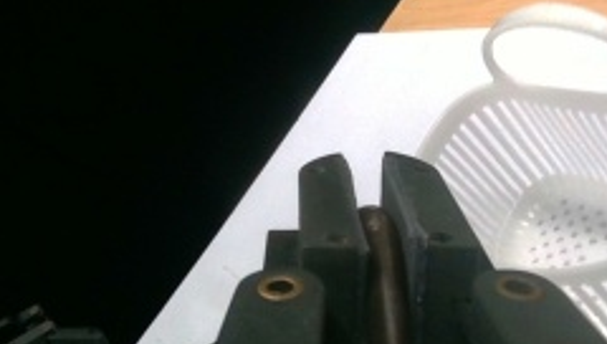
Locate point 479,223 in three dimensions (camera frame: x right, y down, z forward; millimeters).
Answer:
(103, 30, 320)

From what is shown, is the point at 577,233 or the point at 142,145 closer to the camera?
the point at 577,233

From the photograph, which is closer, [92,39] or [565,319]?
[565,319]

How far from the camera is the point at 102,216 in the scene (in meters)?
1.158

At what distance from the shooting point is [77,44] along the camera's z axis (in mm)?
1071

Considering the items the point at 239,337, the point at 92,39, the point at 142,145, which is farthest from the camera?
the point at 142,145

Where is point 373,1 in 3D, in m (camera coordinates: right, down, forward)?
(0.185, -0.454, 1.458)

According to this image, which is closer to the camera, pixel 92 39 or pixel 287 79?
pixel 92 39

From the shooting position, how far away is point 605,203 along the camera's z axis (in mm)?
300

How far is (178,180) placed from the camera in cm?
123.8

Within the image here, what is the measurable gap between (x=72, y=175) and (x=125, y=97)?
191 millimetres

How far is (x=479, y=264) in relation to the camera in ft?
0.254

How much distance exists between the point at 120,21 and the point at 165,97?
0.584 ft

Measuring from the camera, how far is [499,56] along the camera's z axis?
0.442 metres

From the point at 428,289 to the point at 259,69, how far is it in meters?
1.258

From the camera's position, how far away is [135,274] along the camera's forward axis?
4.002 feet

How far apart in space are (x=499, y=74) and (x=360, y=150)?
23.1cm

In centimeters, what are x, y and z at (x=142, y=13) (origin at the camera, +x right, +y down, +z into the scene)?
(-32.8, -32.4, 112.9)

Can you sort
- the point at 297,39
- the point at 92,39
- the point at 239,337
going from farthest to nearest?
the point at 297,39, the point at 92,39, the point at 239,337

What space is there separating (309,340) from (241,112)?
1253mm

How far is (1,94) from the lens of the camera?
3.317ft

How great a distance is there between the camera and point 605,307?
8.55 inches

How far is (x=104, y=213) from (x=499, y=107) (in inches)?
40.09
